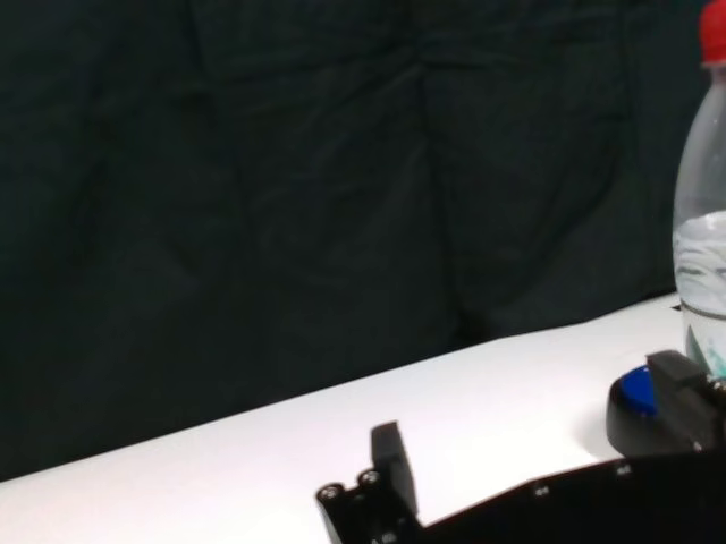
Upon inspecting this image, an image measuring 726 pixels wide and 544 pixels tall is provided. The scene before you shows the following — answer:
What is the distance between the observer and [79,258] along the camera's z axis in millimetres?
509

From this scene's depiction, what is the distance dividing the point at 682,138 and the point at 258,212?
1.238 ft

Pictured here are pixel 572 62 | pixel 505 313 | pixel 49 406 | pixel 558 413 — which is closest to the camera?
pixel 558 413

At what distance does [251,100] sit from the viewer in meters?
0.51

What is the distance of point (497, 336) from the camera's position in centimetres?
63.3

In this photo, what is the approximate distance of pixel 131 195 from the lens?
1.663 feet

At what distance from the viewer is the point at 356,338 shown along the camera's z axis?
23.36 inches

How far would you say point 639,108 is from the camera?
1.963ft

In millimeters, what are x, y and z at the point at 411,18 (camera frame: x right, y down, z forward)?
(32, -213, 549)

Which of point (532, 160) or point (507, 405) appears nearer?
point (507, 405)

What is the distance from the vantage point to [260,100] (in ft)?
1.67

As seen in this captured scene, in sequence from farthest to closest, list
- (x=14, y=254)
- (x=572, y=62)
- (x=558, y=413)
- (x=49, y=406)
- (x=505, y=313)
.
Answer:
(x=505, y=313) > (x=572, y=62) > (x=49, y=406) > (x=14, y=254) > (x=558, y=413)

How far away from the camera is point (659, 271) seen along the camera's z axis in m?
0.63

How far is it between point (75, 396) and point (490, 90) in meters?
0.41

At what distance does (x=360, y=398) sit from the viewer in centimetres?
55.9

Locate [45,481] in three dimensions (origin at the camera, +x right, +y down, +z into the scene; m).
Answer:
(-0.250, 0.151, 0.529)

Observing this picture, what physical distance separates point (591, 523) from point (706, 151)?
14.9 centimetres

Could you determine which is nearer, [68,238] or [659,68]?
[68,238]

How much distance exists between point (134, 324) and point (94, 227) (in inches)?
3.18

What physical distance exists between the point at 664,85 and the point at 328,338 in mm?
365

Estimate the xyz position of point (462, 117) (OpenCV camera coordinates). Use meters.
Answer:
(0.077, -0.141, 0.575)

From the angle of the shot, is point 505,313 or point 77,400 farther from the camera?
point 505,313

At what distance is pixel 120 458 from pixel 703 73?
1.928 feet
